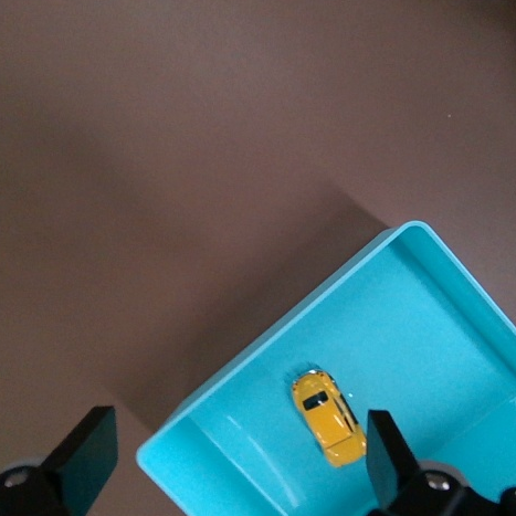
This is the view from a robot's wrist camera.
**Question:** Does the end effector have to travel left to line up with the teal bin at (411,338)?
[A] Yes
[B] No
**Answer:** [B]

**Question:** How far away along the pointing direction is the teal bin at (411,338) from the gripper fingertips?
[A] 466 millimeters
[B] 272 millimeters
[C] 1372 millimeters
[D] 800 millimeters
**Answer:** [B]

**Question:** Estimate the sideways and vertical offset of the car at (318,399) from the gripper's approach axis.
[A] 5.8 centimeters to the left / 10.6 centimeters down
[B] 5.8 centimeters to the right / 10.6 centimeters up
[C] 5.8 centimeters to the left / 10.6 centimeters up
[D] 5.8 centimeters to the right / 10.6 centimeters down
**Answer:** [D]

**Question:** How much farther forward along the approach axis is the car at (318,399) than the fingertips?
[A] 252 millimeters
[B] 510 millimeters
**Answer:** [A]

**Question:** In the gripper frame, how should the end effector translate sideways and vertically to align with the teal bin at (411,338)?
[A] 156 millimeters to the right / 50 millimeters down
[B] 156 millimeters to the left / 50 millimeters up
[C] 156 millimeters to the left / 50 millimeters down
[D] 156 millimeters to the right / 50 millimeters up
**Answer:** [A]

